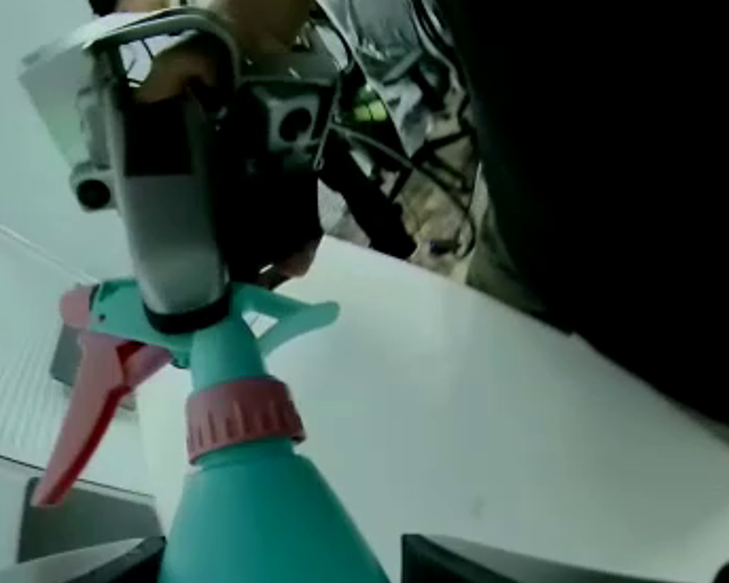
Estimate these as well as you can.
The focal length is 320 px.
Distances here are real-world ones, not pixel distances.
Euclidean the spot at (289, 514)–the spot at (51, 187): 1.574 meters
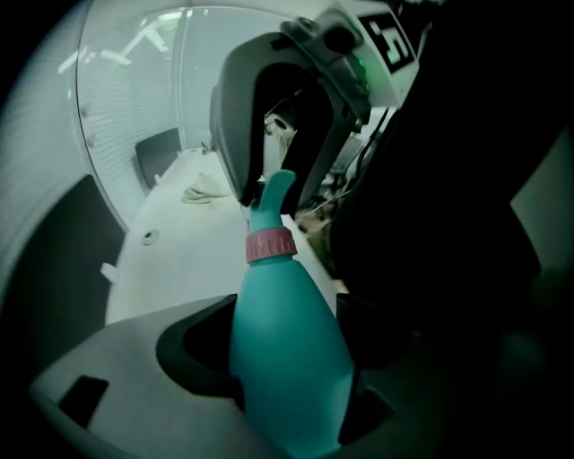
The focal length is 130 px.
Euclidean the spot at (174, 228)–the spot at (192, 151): 0.961 meters
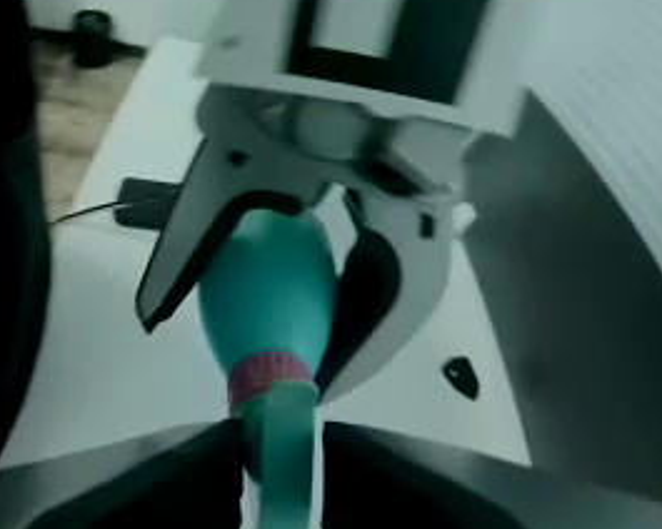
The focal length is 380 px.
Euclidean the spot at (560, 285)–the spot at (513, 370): 0.123 meters
